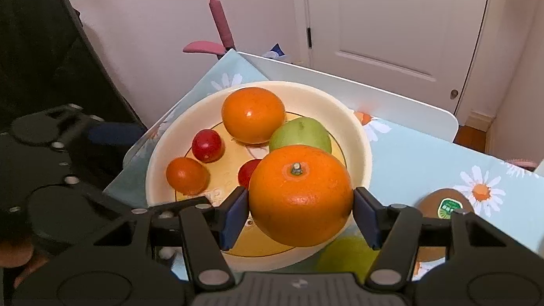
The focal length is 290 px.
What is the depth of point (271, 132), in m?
0.267
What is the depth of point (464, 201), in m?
0.195
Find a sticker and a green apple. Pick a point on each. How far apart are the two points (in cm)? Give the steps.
Sticker: at (448, 204), depth: about 19.2 cm
Green apple: at (302, 130), depth: about 23.3 cm
Gap across the image: about 12.2 cm
Depth gap = 23.3 - 19.2 = 4.1 cm
Total distance = sqrt(gap across the image^2 + depth gap^2) = sqrt(12.2^2 + 4.1^2) = 12.9 cm
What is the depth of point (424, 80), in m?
1.214
